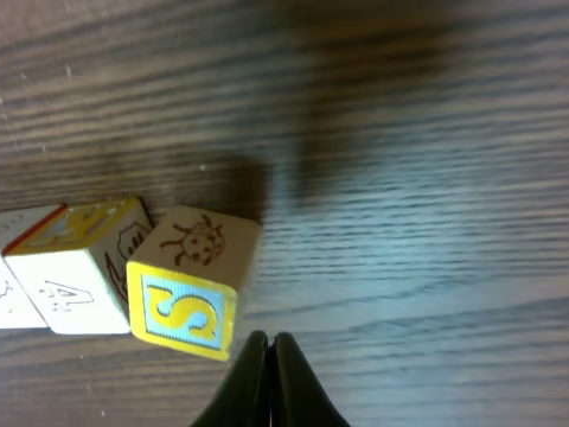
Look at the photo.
**Calculate the distance from point (475, 133) to point (61, 34). Give it in centimetres. Leave out the unit.**
11.0

**Tell me how far into the scene point (475, 133) sits, measured from the camera. Give it in centimetres. Leave out the unit.**
9.6

**How far away does point (38, 215) sit from the point where this was shot? Give it in centimetres. Leave out the unit.**
12.3

**Using depth, how far is point (38, 215) from point (411, 217)? Give it in centimetres. Leave out the unit.**
11.8

**distance camera point (411, 217)
Give it in centimetres. Leave out the unit.**
11.0

**What distance separates point (14, 249) from the camera? Give it in centimetres. Leave out the unit.**
10.6

